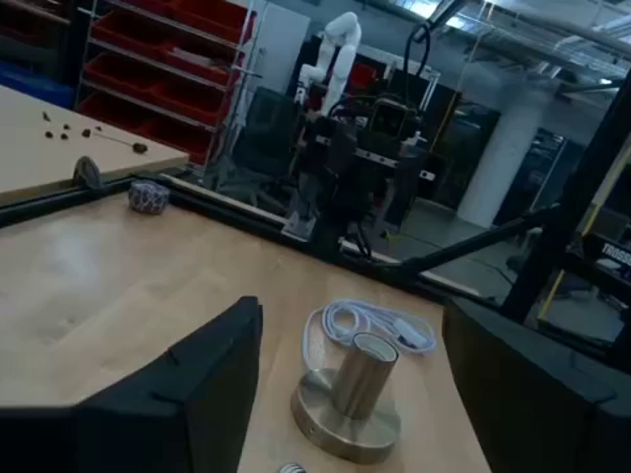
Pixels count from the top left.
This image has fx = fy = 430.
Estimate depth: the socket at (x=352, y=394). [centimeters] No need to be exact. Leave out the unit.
35
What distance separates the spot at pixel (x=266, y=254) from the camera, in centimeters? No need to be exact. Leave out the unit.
68
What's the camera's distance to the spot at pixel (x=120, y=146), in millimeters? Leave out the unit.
1029
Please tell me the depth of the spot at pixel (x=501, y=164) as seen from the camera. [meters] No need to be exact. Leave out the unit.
5.29
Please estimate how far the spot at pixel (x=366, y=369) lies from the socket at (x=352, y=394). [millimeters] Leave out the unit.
25
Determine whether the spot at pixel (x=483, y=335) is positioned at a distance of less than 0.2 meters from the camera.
yes
